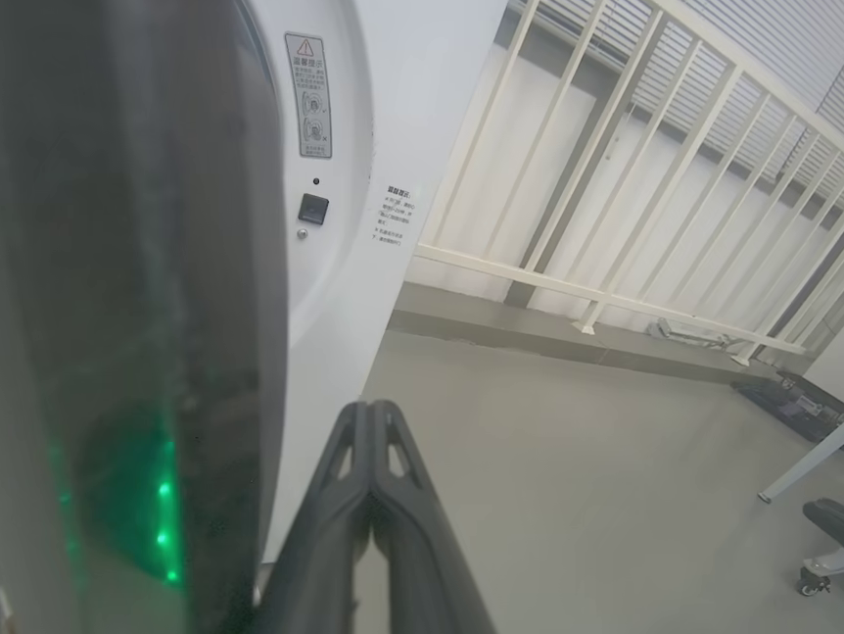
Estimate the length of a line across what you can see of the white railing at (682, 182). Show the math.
Actual size ≈ 80.6 cm
Edge pixels: (626, 309), (742, 49)
Apparent size = √((742 − 626)² + (309 − 49)²) = 285 px
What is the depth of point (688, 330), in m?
1.841
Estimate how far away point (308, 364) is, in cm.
44.8
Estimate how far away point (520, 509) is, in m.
0.877
